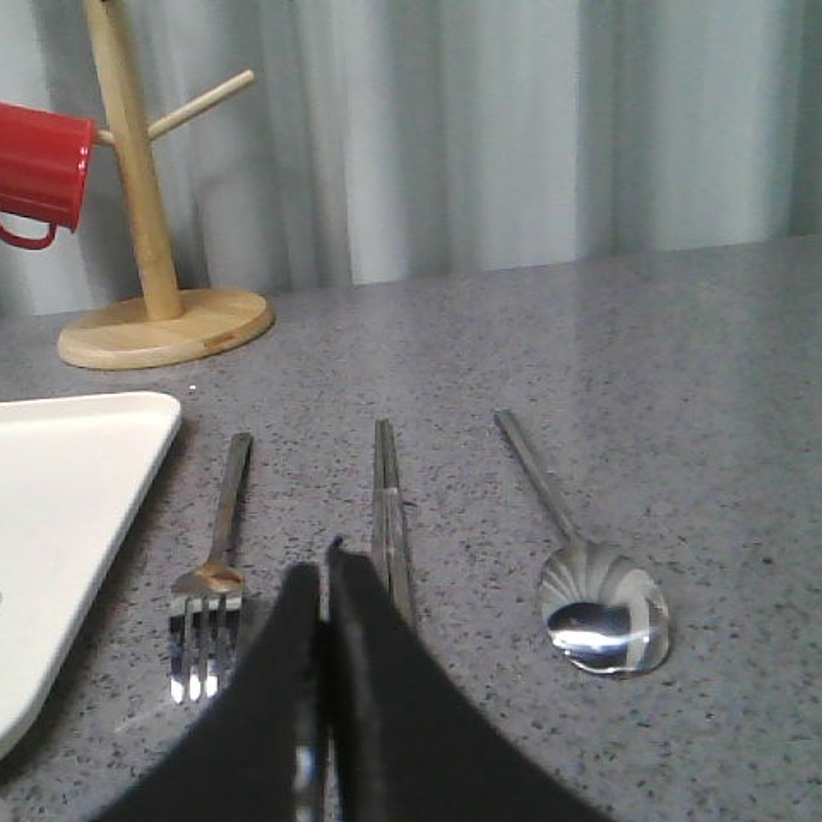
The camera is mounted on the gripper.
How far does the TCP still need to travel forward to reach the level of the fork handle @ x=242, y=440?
About 0.278 meters, forward only.
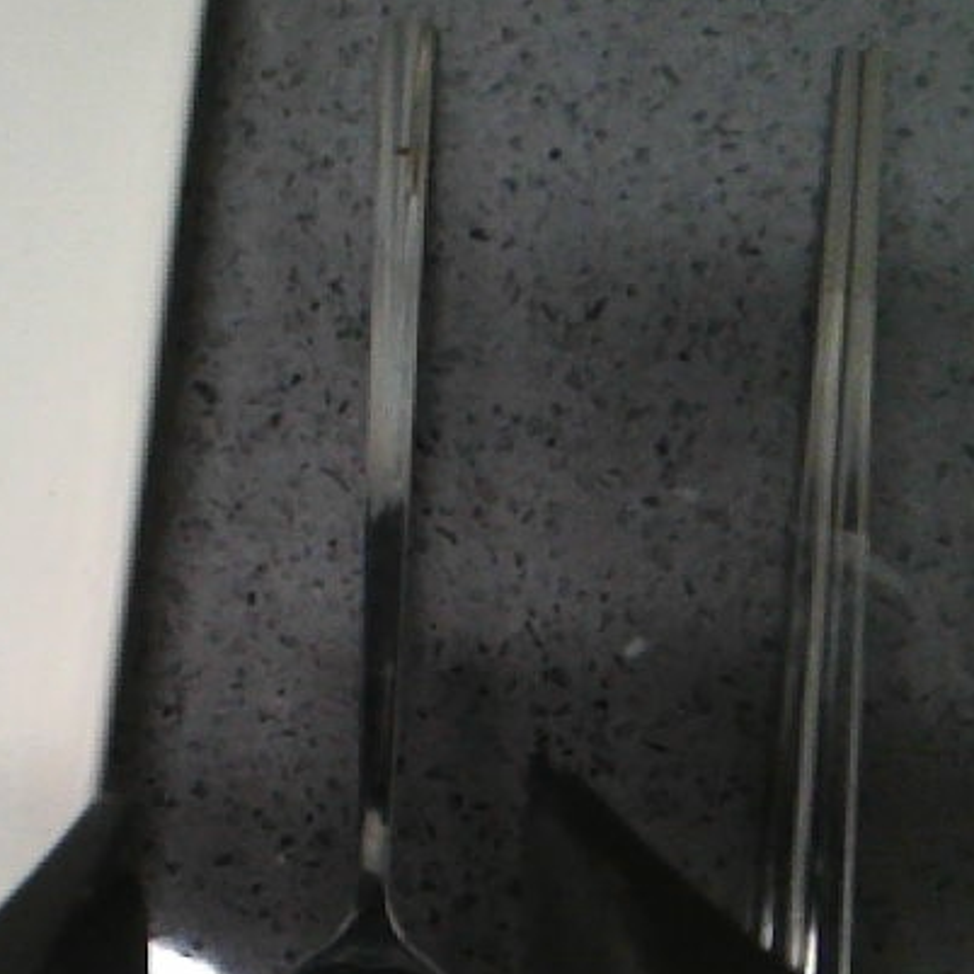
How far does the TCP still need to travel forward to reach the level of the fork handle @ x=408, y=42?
About 0.109 meters, forward only.
